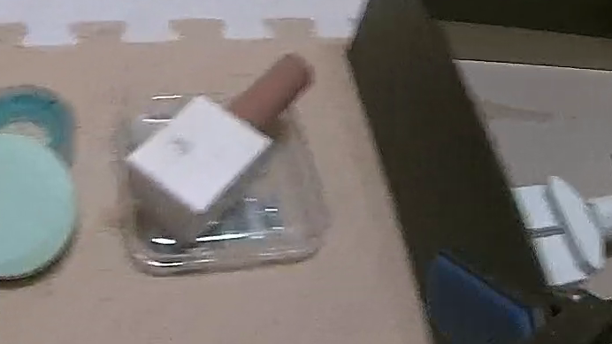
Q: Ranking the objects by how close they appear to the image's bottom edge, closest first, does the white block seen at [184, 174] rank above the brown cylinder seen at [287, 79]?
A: yes
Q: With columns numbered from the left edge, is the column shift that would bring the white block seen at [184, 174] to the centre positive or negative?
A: positive
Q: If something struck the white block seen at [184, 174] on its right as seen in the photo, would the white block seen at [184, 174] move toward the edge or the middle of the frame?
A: the edge
